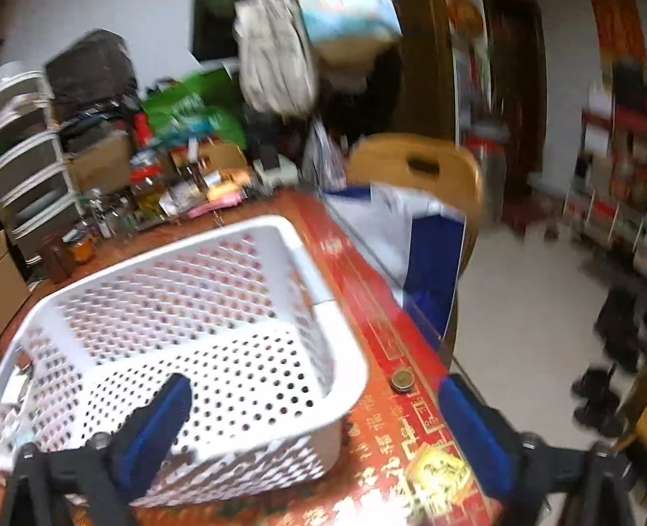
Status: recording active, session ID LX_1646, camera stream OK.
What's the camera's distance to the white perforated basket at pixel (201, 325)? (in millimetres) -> ~314 millimetres.
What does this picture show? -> It shows a white perforated plastic basket on a cluttered table with a red patterned cover, with black and blue gripper fingers at the bottom of the view.
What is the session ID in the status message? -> The session ID is LX_1646.
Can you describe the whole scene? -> A white plastic basket full of holes sits on a table with a red and gold patterned cover, with jars, bags and other clutter piled behind it. A wooden chair with a blue and white item on it stands beside the table, and shoes and shelves are visible across a pale floor to the right. Black gripper fingers with blue pads reach in from the bottom.
